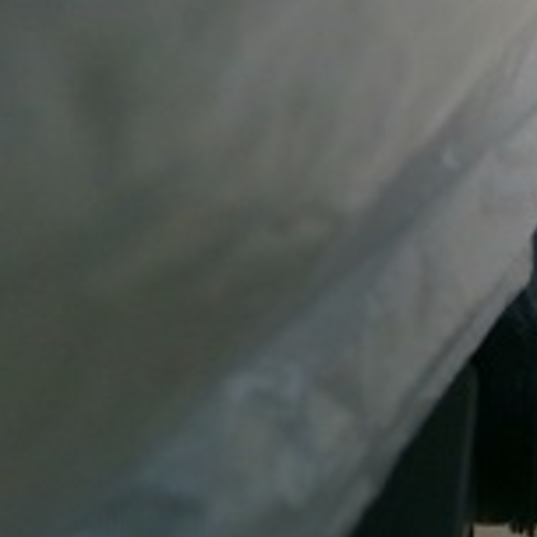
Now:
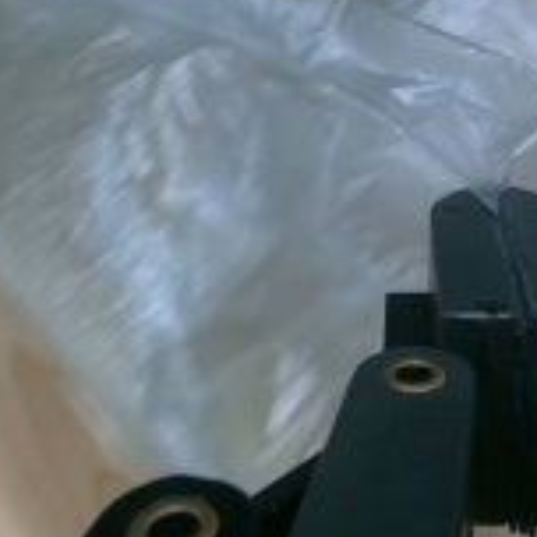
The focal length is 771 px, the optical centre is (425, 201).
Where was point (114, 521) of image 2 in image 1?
on the gripper
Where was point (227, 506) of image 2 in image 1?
on the gripper
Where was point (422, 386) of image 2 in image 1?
on the gripper
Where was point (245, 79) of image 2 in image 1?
out of view
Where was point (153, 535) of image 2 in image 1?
on the gripper
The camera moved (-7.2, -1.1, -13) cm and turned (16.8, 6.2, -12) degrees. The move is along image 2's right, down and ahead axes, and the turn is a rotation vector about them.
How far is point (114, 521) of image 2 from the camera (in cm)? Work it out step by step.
Match in image 1: it moves with the camera, so can't triangulate
Depth by eye ≈ 5.6 cm
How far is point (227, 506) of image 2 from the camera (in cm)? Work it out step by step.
Match in image 1: it moves with the camera, so can't triangulate
Depth by eye ≈ 5.7 cm
